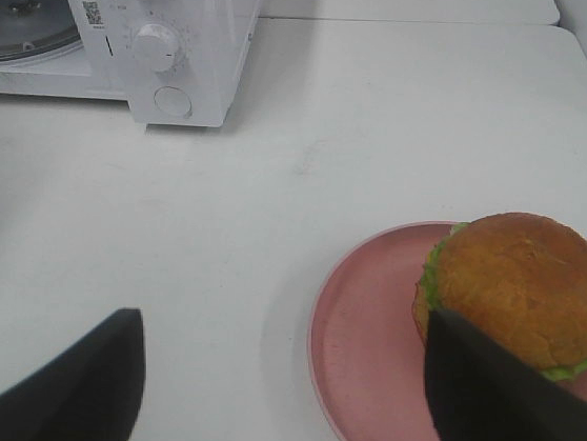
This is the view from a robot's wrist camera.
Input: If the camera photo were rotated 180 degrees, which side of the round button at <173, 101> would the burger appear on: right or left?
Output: Left.
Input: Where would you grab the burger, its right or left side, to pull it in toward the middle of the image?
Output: Left.
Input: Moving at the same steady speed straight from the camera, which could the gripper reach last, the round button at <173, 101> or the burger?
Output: The round button.
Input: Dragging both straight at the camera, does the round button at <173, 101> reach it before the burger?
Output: No.
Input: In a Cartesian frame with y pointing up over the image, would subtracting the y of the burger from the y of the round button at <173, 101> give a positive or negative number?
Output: Positive.
